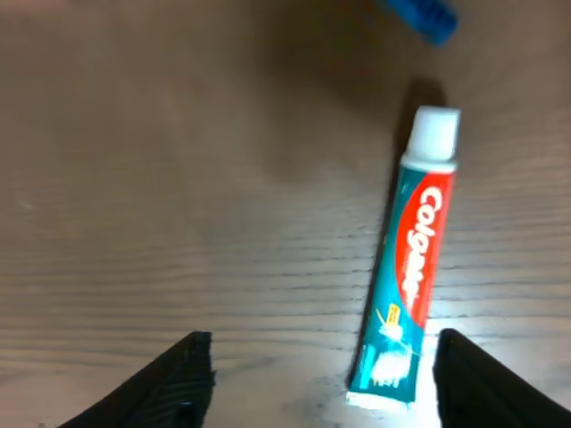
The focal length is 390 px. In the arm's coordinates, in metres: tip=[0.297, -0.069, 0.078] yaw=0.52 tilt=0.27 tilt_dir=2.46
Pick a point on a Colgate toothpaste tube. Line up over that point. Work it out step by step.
Colgate toothpaste tube: at (384, 379)
Spot straight below the gripper: (331, 247)
Error right in the picture ≈ 0.027 m
Error up in the picture ≈ -0.059 m
Picture right, in the arm's axes = (cos(yaw), sin(yaw)) = (cos(0.52), sin(0.52)) = (0.868, 0.497)
Picture up, in the arm's axes = (-sin(yaw), cos(yaw)) = (-0.497, 0.868)
Move = error right × picture right + error up × picture up = 0.027 × (0.868, 0.497) + (-0.059) × (-0.497, 0.868) = (0.053, -0.038) m
Target = tip + move = (0.297, -0.069) + (0.053, -0.038) = (0.350, -0.107) m
Distance to move = √(0.053² + (-0.038)²) = 0.065 m
Lined up already (within 0.02 m)? 0.065 ≥ 0.02, so no
